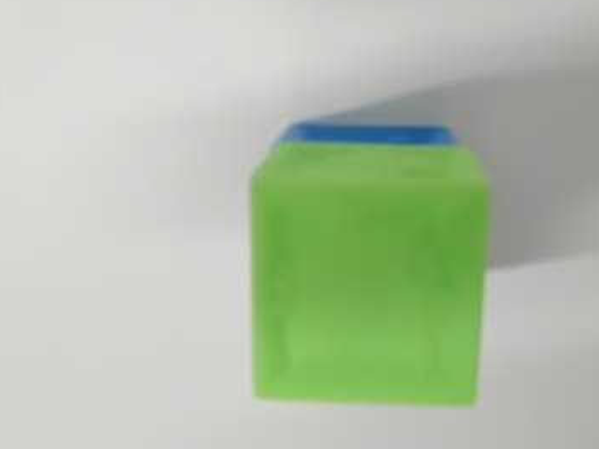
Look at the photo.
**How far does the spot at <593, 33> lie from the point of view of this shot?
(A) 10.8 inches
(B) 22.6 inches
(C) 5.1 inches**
A

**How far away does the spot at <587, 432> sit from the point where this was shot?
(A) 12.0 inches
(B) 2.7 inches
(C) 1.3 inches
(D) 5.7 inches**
A

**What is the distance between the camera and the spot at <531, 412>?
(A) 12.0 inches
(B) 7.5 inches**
A

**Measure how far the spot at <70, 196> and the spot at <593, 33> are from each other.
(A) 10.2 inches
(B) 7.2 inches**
B

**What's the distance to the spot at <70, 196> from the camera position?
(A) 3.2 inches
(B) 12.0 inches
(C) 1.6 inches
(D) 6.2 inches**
B

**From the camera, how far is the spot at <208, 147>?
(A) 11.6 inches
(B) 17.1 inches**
A

